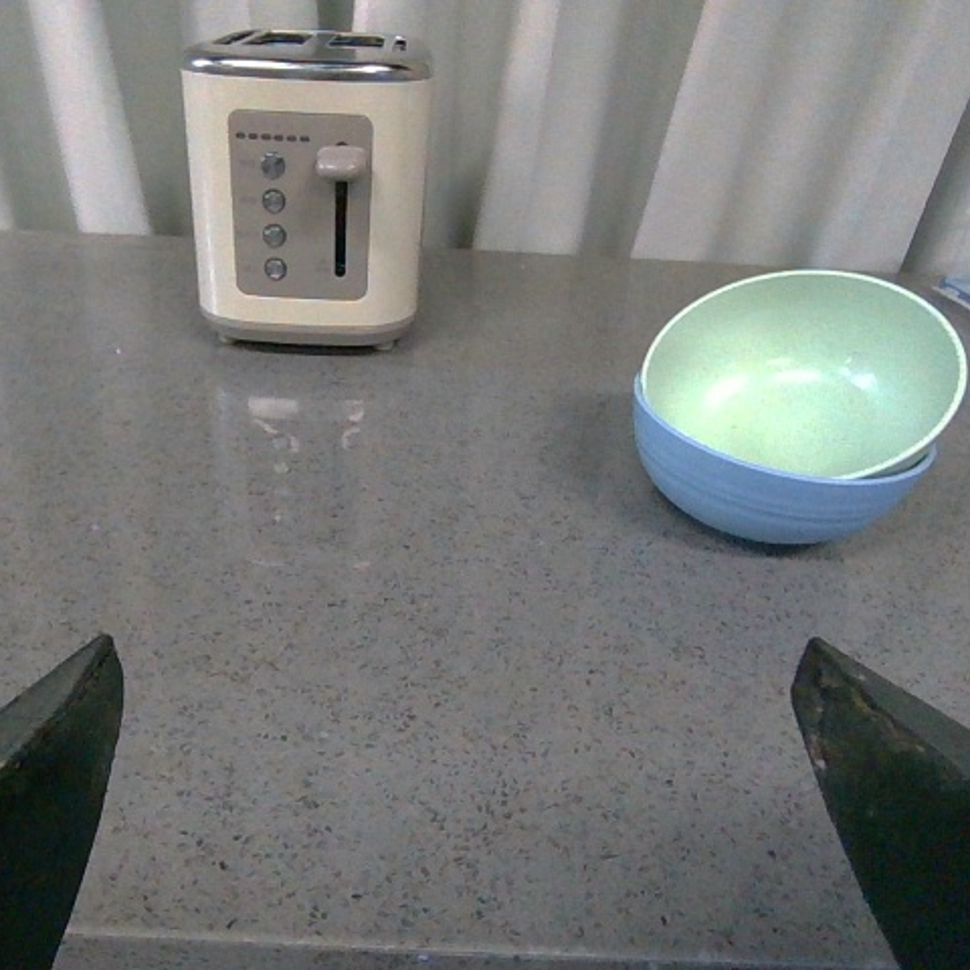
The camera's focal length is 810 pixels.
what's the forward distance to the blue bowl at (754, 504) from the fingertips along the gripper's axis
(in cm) Looks like 22.3 cm.
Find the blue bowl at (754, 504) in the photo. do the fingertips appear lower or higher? The fingertips are lower in the photo.
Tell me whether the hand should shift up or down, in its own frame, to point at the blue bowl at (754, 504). Go down.
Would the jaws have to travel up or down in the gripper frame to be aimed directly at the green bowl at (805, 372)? You'd move down.
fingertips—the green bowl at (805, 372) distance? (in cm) The green bowl at (805, 372) is 39.1 cm away.
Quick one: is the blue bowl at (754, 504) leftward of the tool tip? Nope.
